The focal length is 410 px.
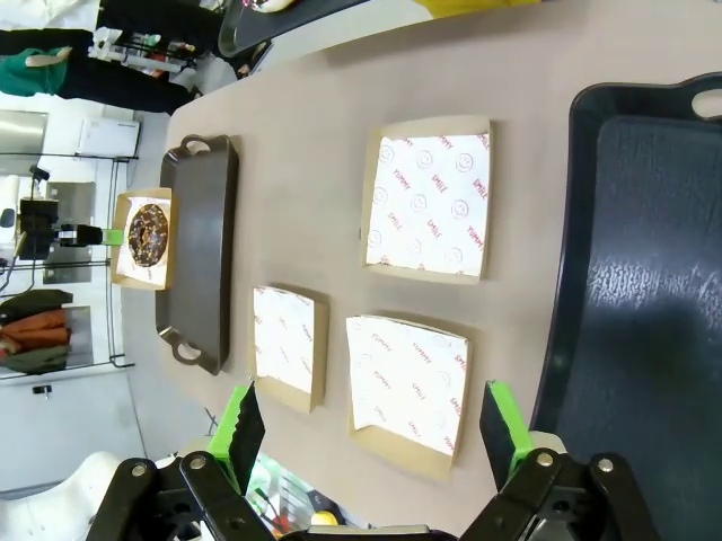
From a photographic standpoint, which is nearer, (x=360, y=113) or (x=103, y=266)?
(x=360, y=113)

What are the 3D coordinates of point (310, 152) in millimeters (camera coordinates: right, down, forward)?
(-65, -161, 497)

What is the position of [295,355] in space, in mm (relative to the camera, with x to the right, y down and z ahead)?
(-87, 98, 518)

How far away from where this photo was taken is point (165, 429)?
304.2 cm

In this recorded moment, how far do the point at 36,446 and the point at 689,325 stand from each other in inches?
175.57

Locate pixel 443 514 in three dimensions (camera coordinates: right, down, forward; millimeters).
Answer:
(89, 256, 389)

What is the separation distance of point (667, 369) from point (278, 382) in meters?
0.464

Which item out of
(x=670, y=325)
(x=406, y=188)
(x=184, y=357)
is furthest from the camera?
(x=184, y=357)

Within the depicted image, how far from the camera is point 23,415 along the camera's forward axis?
268.9 cm

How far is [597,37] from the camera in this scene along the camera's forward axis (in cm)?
26.7

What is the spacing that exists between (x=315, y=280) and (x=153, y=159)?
340.1 centimetres

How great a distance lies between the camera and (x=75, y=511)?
1.733 feet

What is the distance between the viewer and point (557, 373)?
0.297 m

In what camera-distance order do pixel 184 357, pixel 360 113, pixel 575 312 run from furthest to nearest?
pixel 184 357
pixel 360 113
pixel 575 312

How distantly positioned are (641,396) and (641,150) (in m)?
0.192

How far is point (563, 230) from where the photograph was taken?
282 millimetres

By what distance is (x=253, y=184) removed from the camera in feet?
1.906

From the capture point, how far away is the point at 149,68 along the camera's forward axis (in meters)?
2.380

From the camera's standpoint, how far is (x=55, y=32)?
5.242 ft

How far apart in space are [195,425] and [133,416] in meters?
1.533

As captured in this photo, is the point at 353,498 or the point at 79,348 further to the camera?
the point at 79,348

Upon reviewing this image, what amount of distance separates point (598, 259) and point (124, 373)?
13.895ft

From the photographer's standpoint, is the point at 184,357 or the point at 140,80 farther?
the point at 140,80
